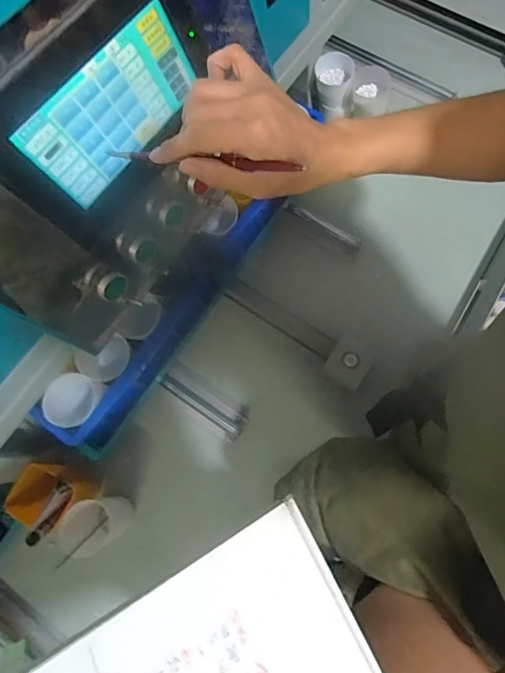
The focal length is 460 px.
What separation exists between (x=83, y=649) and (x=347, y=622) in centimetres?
13.9

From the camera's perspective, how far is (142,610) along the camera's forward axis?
0.906 ft

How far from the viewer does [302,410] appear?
2.421ft

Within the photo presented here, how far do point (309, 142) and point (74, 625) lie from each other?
0.70 metres

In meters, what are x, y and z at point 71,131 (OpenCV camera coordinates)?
(-0.131, -0.152, 0.332)

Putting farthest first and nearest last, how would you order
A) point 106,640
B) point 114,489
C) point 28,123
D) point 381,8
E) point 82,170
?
point 381,8, point 114,489, point 82,170, point 28,123, point 106,640

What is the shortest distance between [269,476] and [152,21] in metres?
0.60

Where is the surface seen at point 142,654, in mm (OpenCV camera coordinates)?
(-52, 155, 268)

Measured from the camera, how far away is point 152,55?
34.6 centimetres

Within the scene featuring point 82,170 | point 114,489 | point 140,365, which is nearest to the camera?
point 82,170

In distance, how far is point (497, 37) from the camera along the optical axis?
784 millimetres

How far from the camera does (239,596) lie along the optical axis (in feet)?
0.94

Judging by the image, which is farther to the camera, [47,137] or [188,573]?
[47,137]

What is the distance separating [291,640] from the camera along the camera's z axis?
28.0 cm

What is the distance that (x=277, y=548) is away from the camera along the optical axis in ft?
0.98

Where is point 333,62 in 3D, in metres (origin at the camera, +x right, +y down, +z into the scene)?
(0.131, -0.446, 0.673)

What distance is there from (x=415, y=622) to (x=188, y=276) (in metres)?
0.48

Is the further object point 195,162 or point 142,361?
point 142,361

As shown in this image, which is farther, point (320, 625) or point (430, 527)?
point (430, 527)

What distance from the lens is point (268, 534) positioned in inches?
11.87

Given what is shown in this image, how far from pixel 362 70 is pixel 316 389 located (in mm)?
519

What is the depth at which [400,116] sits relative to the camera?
0.33 metres

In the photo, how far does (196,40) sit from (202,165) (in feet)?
0.46
